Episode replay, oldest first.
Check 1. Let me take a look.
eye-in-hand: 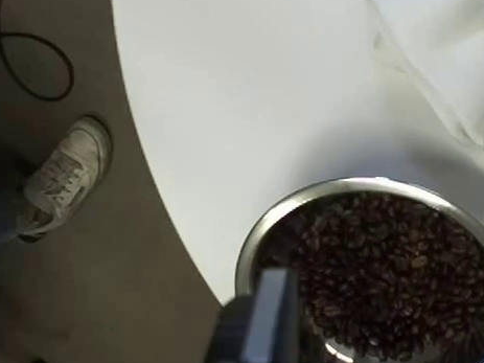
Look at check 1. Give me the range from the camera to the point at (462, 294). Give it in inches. 21.1
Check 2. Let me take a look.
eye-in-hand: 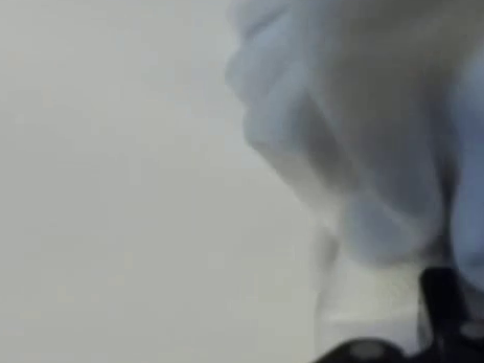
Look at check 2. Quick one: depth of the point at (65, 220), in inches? 8.1
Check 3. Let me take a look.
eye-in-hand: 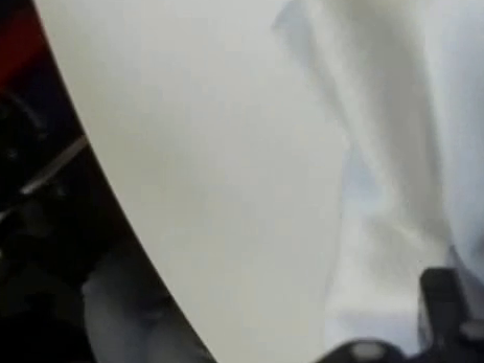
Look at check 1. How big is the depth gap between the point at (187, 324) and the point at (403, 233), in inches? 48.4
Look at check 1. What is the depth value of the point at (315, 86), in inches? 21.7
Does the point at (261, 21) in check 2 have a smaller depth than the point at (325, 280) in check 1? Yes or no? yes
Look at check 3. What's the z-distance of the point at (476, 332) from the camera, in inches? 4.9
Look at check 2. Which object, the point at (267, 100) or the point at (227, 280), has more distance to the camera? point at (227, 280)
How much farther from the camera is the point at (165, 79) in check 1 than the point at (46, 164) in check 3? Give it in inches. 8.7
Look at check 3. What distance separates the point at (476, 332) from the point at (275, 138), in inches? 5.3
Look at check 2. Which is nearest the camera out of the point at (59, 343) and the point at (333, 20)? point at (333, 20)
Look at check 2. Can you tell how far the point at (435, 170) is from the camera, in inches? 6.5
